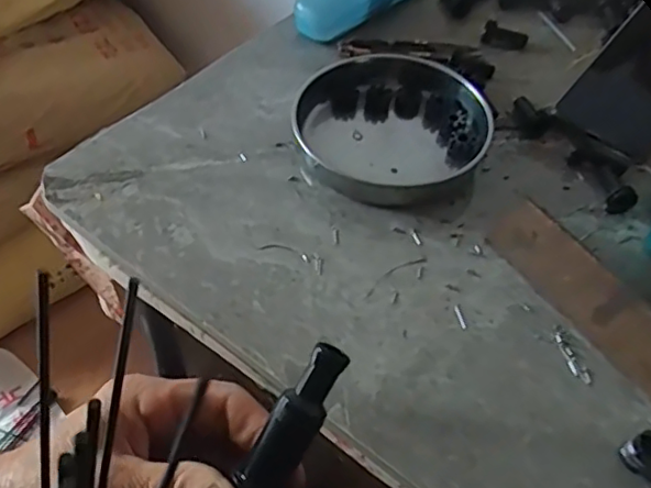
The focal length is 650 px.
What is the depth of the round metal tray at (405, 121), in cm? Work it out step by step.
Edges: (290, 126), (495, 126)
True size: about 15.1 cm
Size in the image = 495 - 290 = 205 px
Distance = focal length * true size / size in the image = 650 * 15.1 / 205 = 47.9 cm
